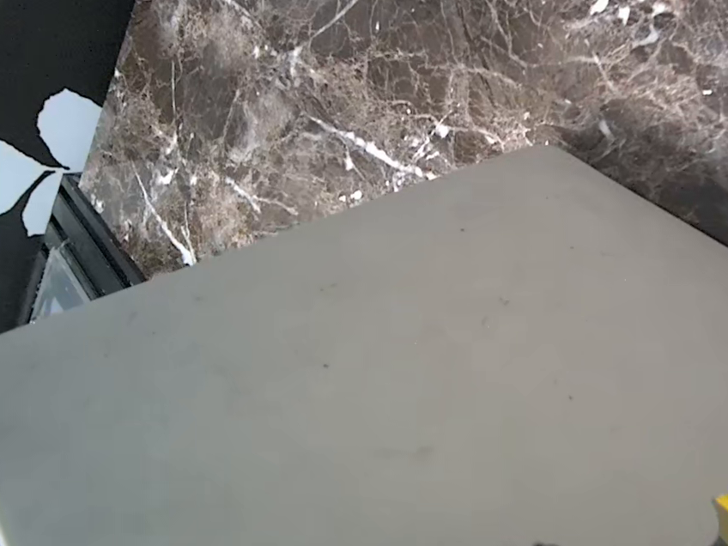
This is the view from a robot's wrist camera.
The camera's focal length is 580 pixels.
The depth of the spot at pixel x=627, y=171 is 232 millimetres.
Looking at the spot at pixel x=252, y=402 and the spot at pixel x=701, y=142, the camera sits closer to the spot at pixel x=252, y=402.
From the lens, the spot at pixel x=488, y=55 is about 287 millimetres away.
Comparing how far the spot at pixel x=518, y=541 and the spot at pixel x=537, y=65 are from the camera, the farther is the spot at pixel x=537, y=65.
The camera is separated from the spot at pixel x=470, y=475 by 126 millimetres.
